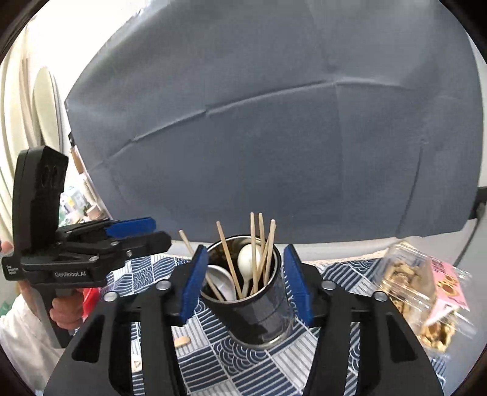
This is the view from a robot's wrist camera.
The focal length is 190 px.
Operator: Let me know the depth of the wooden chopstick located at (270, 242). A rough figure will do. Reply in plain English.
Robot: Relative to the camera, the wooden chopstick located at (270, 242) sits at a depth of 0.20 m.
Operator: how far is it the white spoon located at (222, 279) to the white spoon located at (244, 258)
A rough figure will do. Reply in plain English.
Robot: The distance from the white spoon located at (222, 279) to the white spoon located at (244, 258) is 0.04 m.
